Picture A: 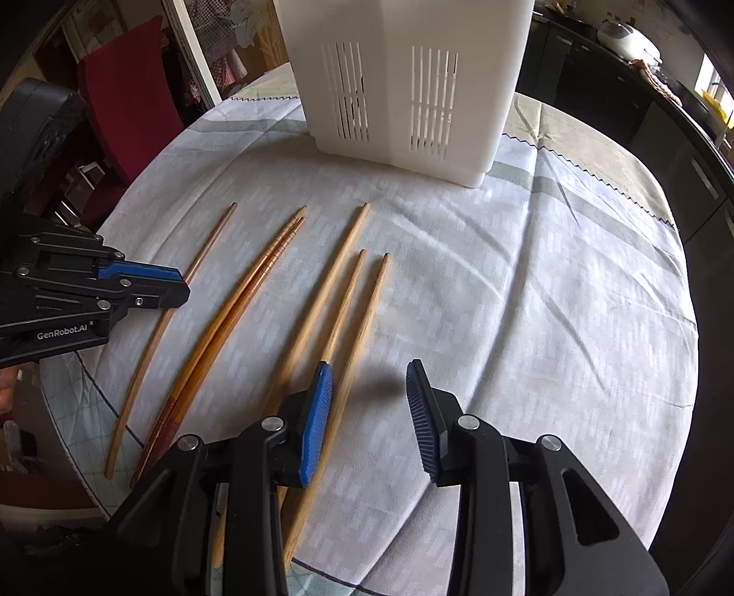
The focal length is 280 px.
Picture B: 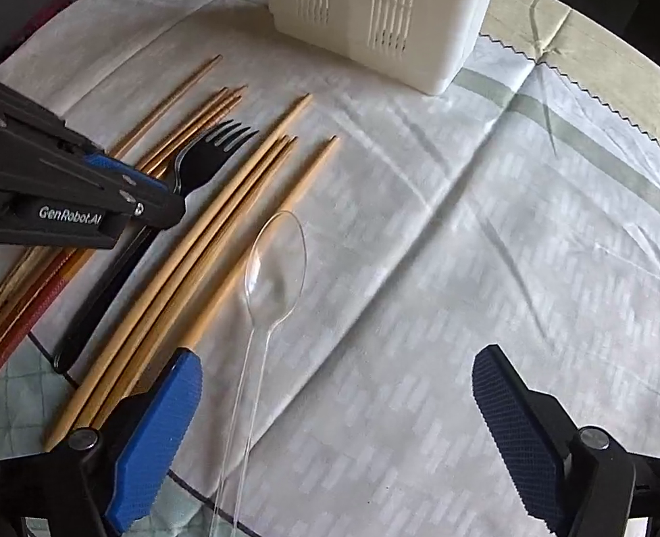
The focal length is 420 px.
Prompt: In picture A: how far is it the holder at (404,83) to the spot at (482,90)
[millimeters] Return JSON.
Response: {"estimate_mm": 43}

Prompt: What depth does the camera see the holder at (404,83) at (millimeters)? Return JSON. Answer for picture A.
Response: {"estimate_mm": 120}

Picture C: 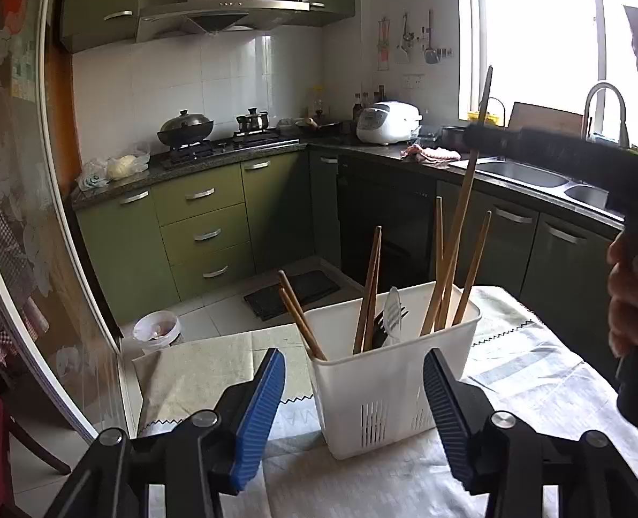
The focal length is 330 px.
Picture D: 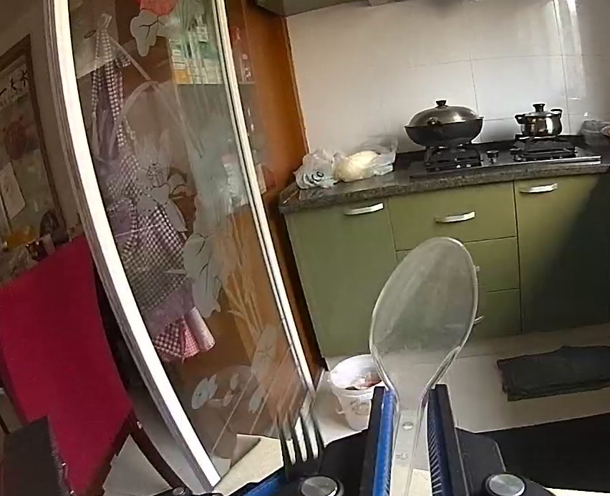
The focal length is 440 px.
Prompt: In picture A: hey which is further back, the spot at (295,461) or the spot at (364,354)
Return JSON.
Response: {"estimate": "spot at (364,354)"}

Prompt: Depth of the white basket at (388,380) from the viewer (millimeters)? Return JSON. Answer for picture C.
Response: {"estimate_mm": 241}

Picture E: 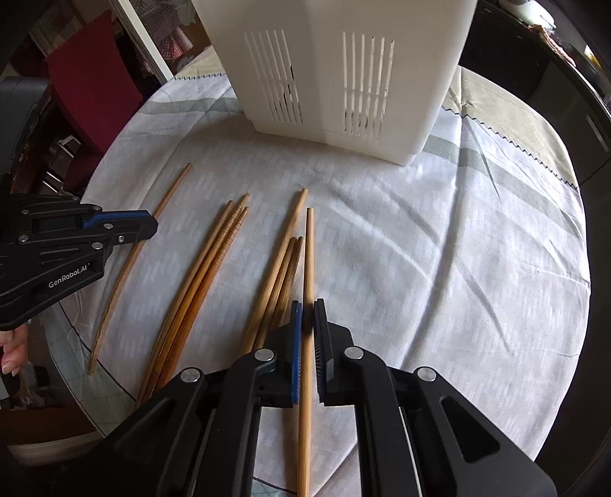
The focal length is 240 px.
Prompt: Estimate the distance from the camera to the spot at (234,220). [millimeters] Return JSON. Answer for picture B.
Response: {"estimate_mm": 199}

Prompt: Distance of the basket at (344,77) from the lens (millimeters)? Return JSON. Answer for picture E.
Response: {"estimate_mm": 97}

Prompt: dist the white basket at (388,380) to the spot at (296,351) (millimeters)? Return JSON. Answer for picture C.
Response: {"estimate_mm": 226}

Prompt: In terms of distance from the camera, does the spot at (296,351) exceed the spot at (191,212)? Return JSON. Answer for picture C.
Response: {"estimate": false}

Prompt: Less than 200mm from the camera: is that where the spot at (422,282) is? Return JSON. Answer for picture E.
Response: {"estimate": true}

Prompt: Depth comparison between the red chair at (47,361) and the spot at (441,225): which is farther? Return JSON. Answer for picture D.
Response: {"estimate": "spot at (441,225)"}

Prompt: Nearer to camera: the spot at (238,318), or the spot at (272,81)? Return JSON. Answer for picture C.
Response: {"estimate": "spot at (238,318)"}

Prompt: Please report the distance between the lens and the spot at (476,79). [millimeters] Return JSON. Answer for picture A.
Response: {"estimate_mm": 100}

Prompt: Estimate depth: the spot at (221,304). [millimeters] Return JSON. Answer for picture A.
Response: {"estimate_mm": 155}

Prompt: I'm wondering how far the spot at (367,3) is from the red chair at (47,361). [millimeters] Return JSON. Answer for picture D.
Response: {"estimate_mm": 1922}

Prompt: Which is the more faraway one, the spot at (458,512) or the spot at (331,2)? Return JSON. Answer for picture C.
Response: {"estimate": "spot at (331,2)"}

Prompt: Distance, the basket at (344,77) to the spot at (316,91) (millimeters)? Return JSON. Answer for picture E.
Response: {"estimate_mm": 23}

